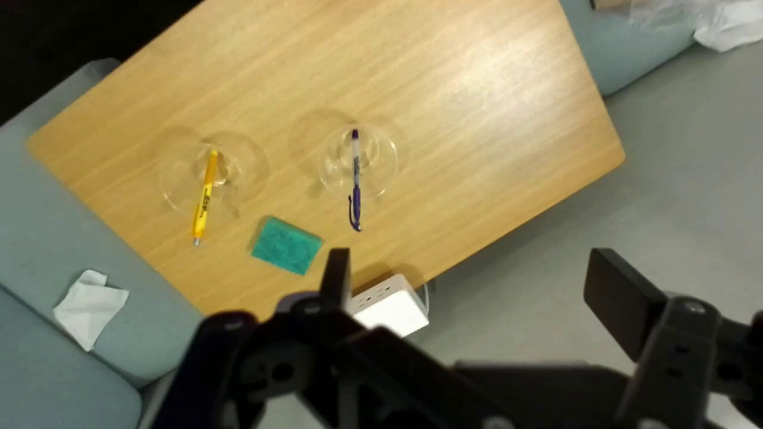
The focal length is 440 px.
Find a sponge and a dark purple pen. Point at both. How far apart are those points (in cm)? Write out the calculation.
Sponge: pixel (287, 246), depth ≈ 61.3 cm
Dark purple pen: pixel (353, 197), depth ≈ 58.8 cm
Difference across the image ≈ 11.6 cm
Depth difference = 61.3 − 58.8 = 2.5 cm
Distance = √(difference across the image² + depth difference²) = √(11.6² + 2.5²) = 11.9 cm
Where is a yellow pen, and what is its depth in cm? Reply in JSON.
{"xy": [202, 210], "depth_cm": 55.6}
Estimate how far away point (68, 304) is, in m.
0.930
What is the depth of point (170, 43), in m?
0.510
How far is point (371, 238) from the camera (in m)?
0.645
